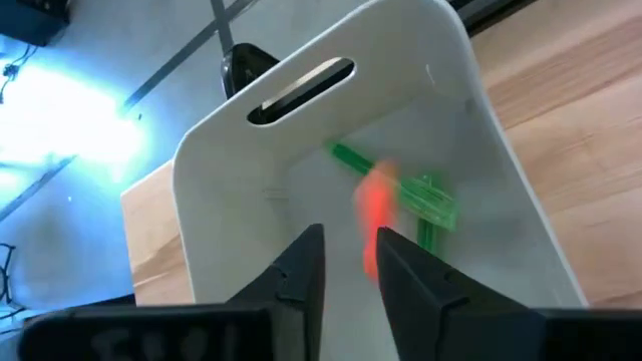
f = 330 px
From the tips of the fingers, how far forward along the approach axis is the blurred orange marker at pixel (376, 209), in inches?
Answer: 2.7 inches.
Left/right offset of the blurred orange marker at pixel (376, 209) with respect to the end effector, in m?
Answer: 0.019 meters right.
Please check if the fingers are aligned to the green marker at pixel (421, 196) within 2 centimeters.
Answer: Nope.
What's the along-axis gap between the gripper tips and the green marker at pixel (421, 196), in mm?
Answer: 58 millimeters.
